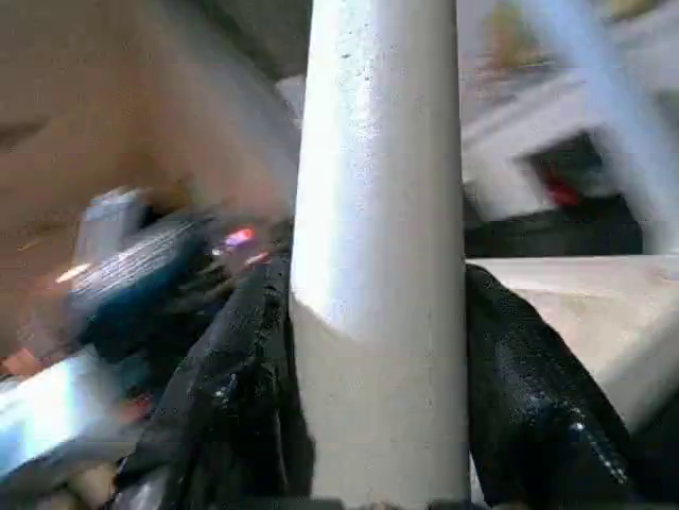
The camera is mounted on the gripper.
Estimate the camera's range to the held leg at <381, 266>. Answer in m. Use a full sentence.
The held leg at <381, 266> has a depth from the camera of 0.083 m.
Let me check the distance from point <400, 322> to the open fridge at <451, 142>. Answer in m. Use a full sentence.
I can't tell, because I don't see any open fridge.
